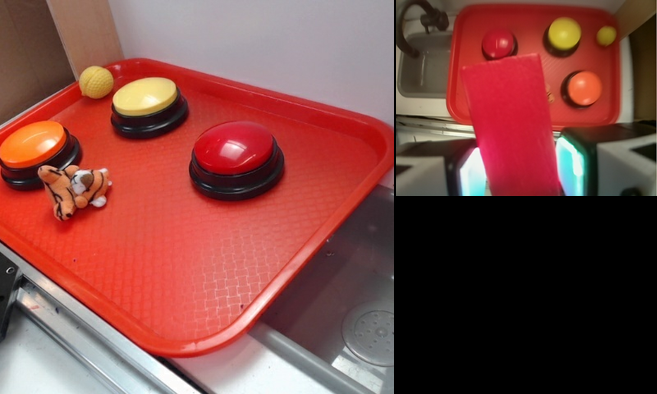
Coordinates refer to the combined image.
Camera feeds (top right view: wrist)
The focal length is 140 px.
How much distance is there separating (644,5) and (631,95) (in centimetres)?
20.0

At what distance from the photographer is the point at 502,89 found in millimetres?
61

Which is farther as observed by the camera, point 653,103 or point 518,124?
point 653,103

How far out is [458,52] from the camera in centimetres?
32.2

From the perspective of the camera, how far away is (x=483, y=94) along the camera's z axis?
0.201 feet

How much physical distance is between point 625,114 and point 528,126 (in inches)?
13.97

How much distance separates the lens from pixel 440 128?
31.1 centimetres

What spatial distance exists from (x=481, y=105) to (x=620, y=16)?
40.0 cm

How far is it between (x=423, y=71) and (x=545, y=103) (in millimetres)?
382

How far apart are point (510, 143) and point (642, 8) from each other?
0.350 meters

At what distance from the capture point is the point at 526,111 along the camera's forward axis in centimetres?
6.2

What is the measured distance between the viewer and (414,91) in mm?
325

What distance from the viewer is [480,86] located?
0.199 ft

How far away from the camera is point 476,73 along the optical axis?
0.060 metres

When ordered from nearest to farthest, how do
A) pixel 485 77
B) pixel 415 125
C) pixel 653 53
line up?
pixel 485 77 → pixel 653 53 → pixel 415 125

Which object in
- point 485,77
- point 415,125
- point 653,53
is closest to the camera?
point 485,77

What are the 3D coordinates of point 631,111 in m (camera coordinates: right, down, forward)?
(0.275, 0.028, 0.311)

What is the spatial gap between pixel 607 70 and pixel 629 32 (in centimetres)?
9.5

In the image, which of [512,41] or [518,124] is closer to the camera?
[518,124]

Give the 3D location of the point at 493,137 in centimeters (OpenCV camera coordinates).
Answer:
(-1.3, 1.8, 6.4)

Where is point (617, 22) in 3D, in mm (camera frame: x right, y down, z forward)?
(242, -190, 306)

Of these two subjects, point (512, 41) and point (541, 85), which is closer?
point (541, 85)

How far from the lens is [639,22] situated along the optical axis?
0.238 m
